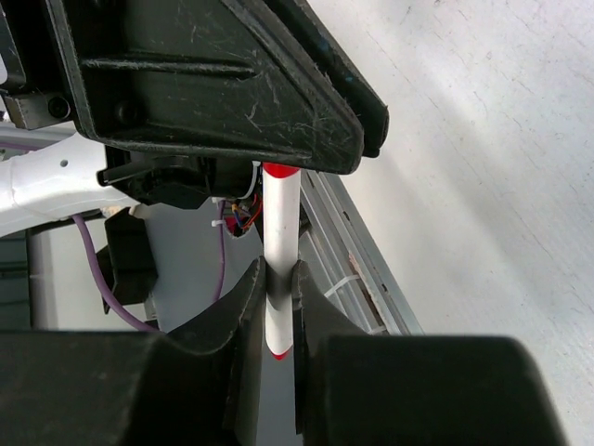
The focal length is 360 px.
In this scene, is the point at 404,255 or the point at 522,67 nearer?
the point at 522,67

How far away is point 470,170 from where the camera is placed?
216mm

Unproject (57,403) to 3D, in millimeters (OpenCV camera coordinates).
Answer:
(-21, 15, 31)

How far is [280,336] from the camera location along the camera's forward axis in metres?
0.161

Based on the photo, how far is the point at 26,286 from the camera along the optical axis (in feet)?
6.972

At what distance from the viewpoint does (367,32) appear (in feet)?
0.898

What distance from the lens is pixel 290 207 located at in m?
0.125

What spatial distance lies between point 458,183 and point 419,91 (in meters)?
0.069

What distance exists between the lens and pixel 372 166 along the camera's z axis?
27.5 cm

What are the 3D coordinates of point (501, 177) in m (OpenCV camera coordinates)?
(0.114, -0.029, 0.201)

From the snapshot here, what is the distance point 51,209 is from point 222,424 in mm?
327

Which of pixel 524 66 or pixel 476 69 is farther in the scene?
pixel 476 69

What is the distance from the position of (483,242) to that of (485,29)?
122mm

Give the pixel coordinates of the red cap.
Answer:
(277, 170)

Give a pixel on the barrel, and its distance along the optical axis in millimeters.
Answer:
[279,223], 126 millimeters

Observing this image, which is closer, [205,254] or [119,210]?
[205,254]

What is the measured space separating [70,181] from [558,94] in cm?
34.1

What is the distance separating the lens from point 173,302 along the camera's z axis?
2.171 ft

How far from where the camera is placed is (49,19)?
104 millimetres
